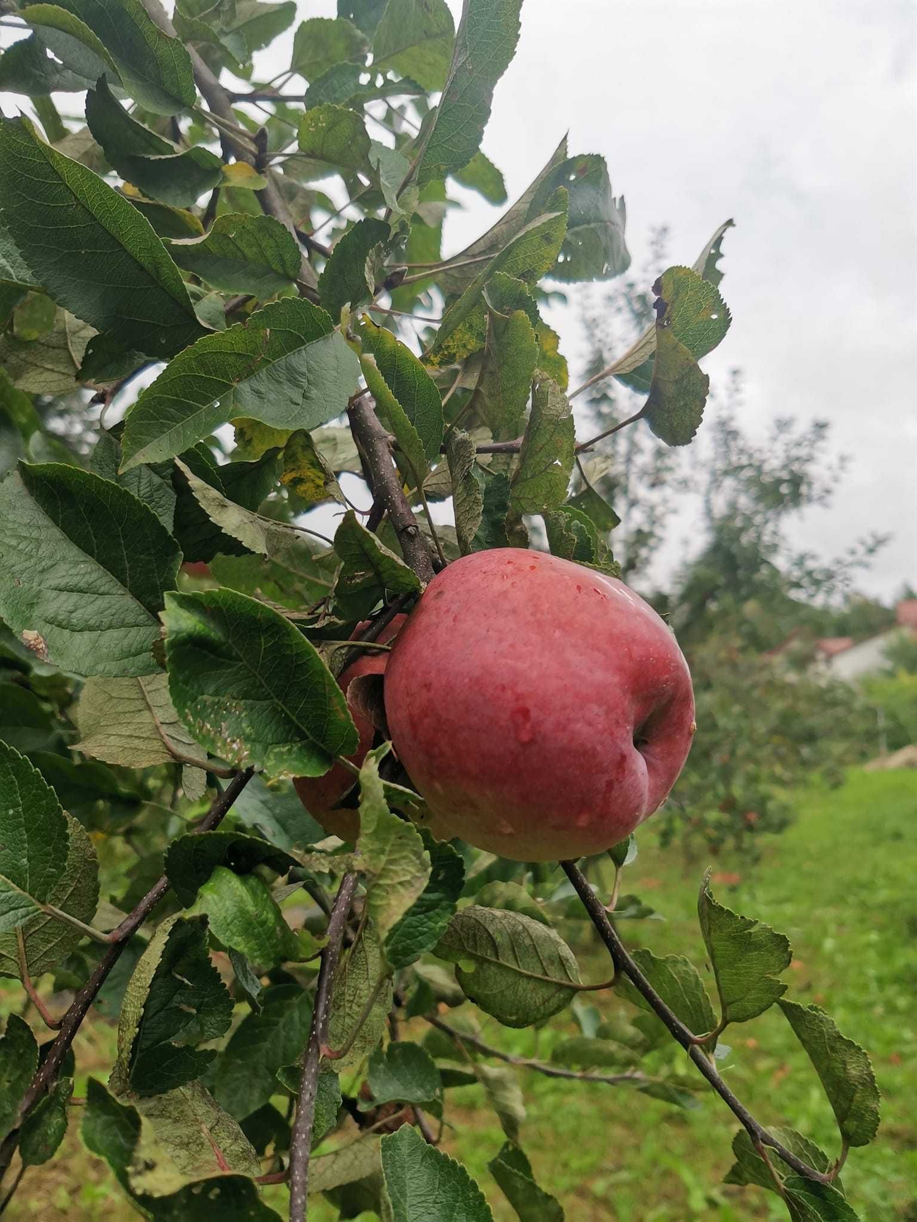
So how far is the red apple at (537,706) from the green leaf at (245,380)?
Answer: 11.1 cm.
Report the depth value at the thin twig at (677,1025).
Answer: 31.3 cm.
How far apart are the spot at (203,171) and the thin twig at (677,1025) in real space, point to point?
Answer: 29.9 cm.
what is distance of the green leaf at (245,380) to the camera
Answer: 29.3 cm.
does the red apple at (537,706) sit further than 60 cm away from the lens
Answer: No.
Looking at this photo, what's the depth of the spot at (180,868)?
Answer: 26.5 cm.
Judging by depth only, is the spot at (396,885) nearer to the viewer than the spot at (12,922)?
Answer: Yes.
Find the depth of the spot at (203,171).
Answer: 37.1 cm.
